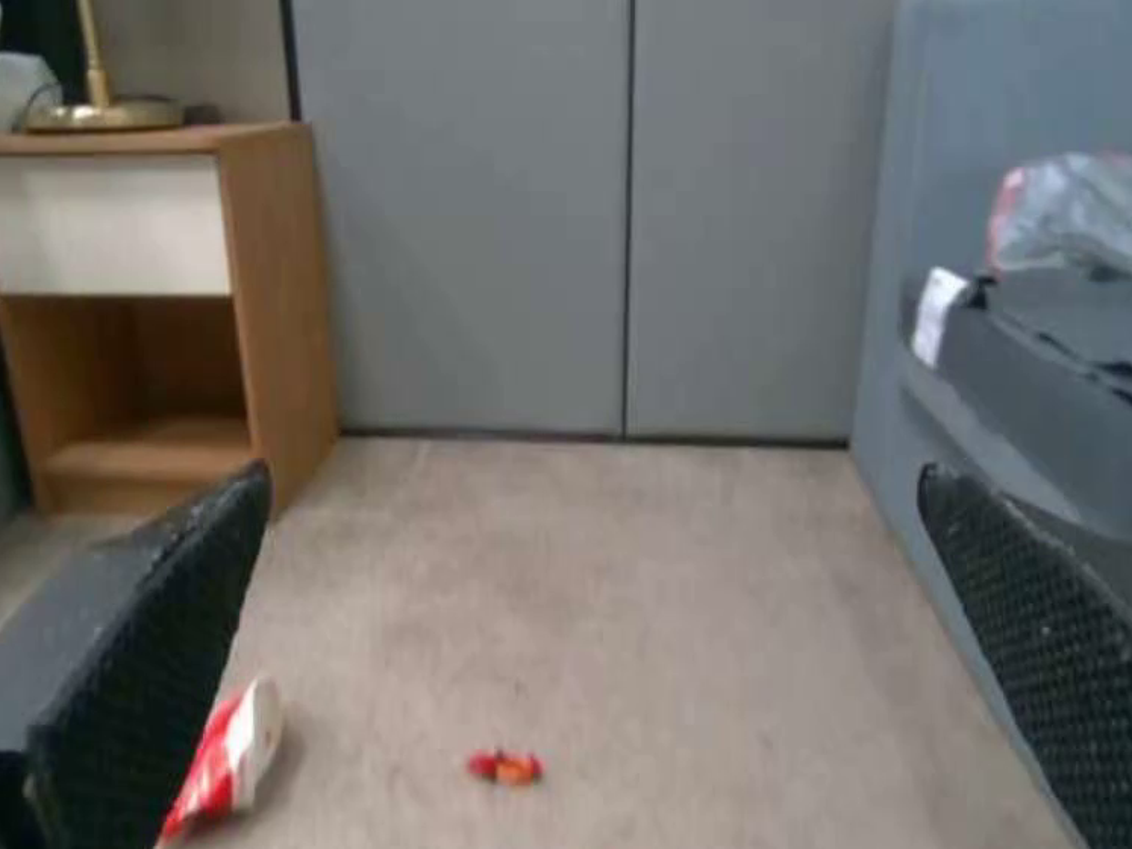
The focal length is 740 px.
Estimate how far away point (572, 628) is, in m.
0.945
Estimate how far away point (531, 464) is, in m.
1.322
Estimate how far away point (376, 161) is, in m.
1.308
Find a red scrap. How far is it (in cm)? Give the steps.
Pixel: (505, 764)
Endpoints: (467, 761), (543, 774)
Apparent span = sqrt((543 - 467)**2 + (774 - 761)**2) = 77 px
Real span ~ 7.8 cm
Distance from the camera = focal length * real span / apparent span = 740 * 7.8 / 77 = 75.0 cm
